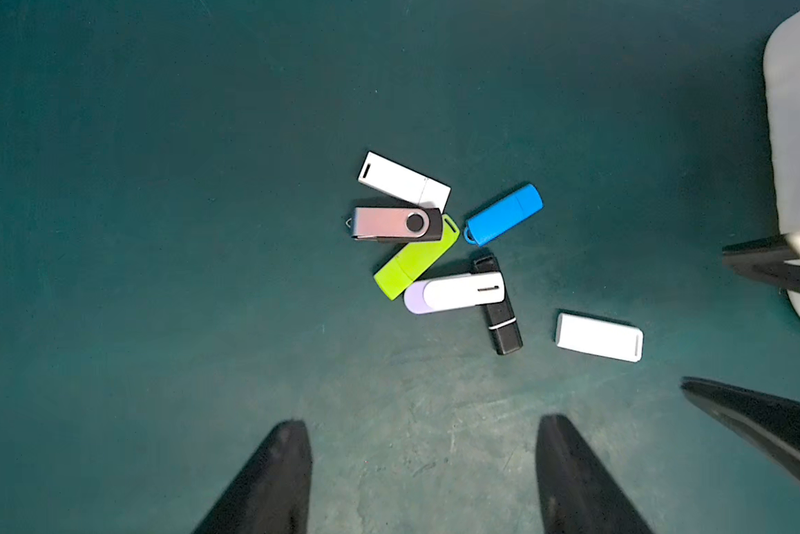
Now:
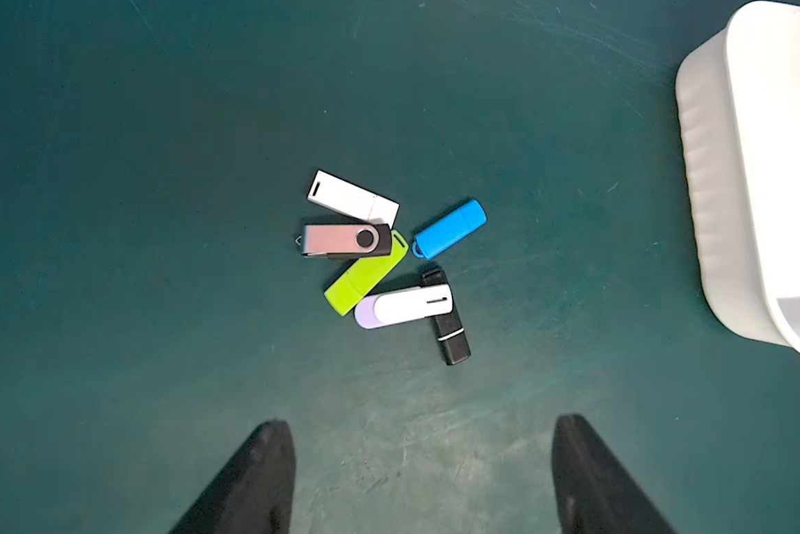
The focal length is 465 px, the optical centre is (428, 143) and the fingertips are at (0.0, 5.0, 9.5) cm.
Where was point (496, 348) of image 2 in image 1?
[550, 339]
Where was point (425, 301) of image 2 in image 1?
[476, 289]
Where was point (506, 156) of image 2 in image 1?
[566, 138]
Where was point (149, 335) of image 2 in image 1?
[206, 310]
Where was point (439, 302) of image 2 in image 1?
[490, 290]
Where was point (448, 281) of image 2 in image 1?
[501, 268]
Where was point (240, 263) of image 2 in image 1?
[291, 244]
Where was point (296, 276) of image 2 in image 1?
[346, 258]
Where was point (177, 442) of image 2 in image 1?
[232, 413]
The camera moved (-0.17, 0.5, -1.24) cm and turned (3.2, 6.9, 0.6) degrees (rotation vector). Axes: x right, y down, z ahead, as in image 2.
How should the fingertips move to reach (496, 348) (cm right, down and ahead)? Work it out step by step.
Same point in image 1: (550, 339)
Lens distortion: small, but non-square pixels can throw off triangulation
Depth by eye ≈ 30.3 cm
Right of the camera ≈ 4.4 cm
Down from the camera ≈ 12.5 cm
From the fingertips = (right, down, depth) - fingertips = (4.4, 12.5, 30.3) - (0.0, 5.0, 9.5) = (4.4, 7.5, 20.8) cm
Would the fingertips close on that exact spot? no
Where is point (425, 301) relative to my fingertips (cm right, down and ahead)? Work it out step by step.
Same point in image 1: (476, 289)
Lens distortion: small
With the camera's turn undone = (476, 289) rotated by (-3.2, -6.9, -0.6) degrees = (422, 317)
Disparity in y = 317 - 301 = 16 px
Pixels from centre = 317 - 143 = 174 px
Depth = (focal length · move down - pixels from centre · move ahead) / disparity = (465 · 0.5 - 174 · (-1.24)) / 16 = (232.5 - (-215.76)) / 16 = 448.26 / 16 = 28.0 cm
Right of the camera ≈ -0.2 cm
Down from the camera ≈ 8.9 cm
From the fingertips = (right, down, depth) - fingertips = (-0.2, 8.9, 28.0) - (0.0, 5.0, 9.5) = (-0.2, 3.9, 18.5) cm
Would the fingertips close on that exact spot? no
